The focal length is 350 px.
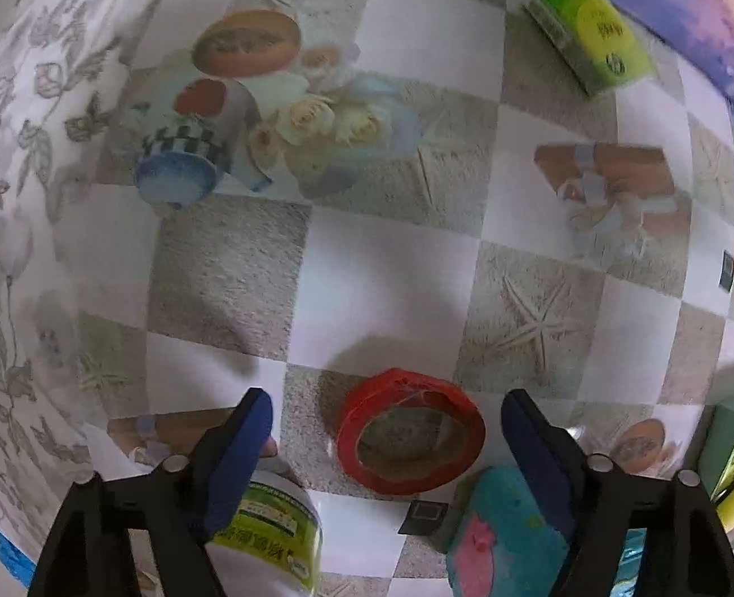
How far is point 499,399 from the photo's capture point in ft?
0.447

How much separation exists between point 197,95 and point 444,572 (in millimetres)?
274

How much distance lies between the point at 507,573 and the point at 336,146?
0.551 ft

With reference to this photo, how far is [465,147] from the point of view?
0.125m

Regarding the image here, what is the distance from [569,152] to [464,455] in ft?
0.452

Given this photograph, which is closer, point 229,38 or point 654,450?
point 229,38

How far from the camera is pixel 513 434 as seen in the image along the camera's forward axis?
0.101 metres

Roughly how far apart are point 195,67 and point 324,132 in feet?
0.245

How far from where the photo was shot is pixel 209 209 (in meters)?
0.126

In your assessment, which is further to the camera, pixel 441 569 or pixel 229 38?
pixel 441 569

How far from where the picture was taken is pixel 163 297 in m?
0.129

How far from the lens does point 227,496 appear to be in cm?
7.4

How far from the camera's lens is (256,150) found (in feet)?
0.406

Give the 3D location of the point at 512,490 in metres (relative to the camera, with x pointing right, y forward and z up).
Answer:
(0.059, 0.117, -0.079)

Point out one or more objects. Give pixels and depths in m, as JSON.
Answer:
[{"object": "red tape roll", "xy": [410, 436], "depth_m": 0.137}, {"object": "checked tablecloth", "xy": [362, 274], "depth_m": 0.130}, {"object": "white bottle", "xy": [266, 552], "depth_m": 0.088}]

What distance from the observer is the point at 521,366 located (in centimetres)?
13.5

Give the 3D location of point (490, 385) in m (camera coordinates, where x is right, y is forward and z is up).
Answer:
(0.051, 0.135, -0.037)
